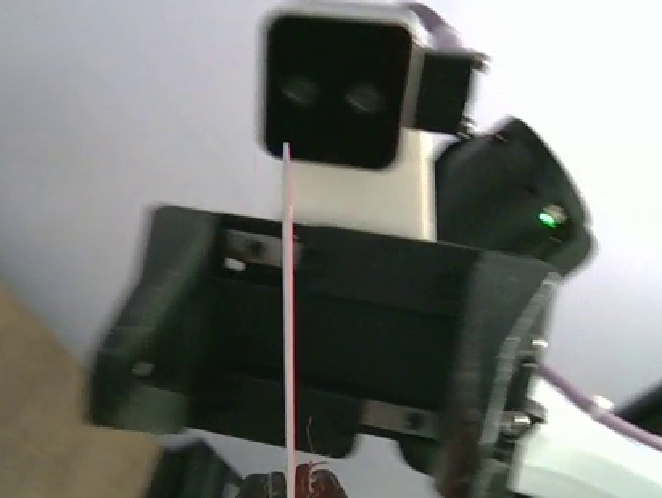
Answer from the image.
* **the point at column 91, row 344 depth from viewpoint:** 27.4 inches.
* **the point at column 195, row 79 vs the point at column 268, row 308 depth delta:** 17.3 inches.
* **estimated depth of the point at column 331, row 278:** 7.2 inches.
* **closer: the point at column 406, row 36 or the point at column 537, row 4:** The point at column 406, row 36.
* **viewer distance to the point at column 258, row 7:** 24.1 inches.
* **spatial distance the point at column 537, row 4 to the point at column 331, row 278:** 19.3 inches.
